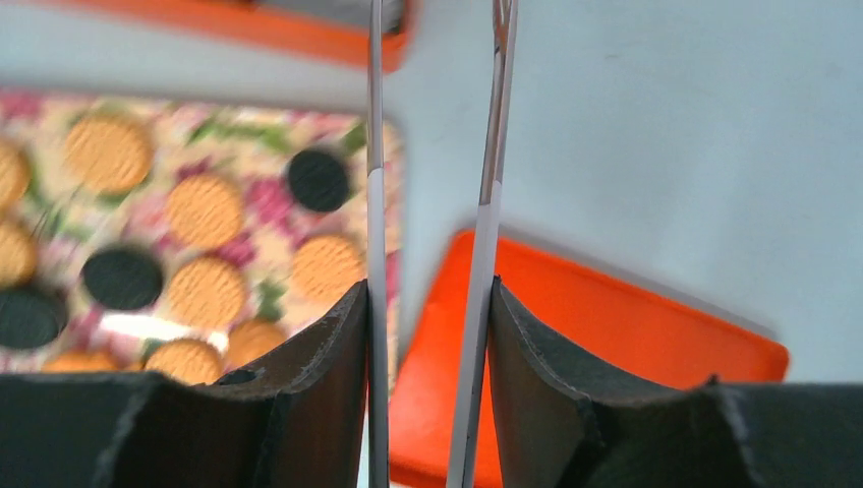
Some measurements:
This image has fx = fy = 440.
Question: If the dark cookie at x=124, y=277 were pushed a little toward the right edge of the frame, would it get farther from the centre?
Answer: No.

Question: Splitting the image down the middle and listing items per half, on which half's list, right or left, does the golden cookie at x=208, y=289 appear?
Answer: Left.

